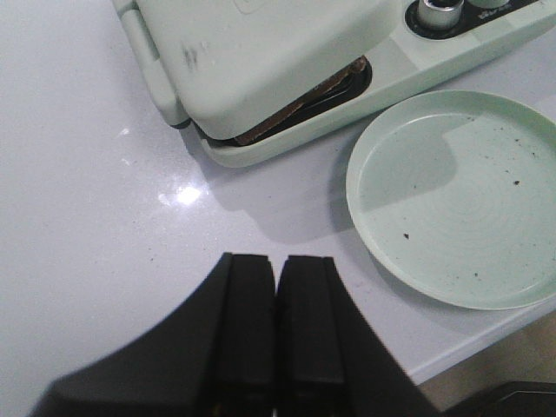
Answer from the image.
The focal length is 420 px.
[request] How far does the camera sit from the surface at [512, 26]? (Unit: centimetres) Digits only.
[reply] 34.3
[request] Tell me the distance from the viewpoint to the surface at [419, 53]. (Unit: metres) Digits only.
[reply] 0.340
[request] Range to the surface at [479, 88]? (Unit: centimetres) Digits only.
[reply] 38.9
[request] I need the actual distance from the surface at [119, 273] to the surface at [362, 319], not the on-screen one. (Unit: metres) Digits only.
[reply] 0.301
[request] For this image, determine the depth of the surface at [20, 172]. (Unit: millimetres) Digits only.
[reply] 402
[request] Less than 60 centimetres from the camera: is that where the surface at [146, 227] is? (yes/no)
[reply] Yes.
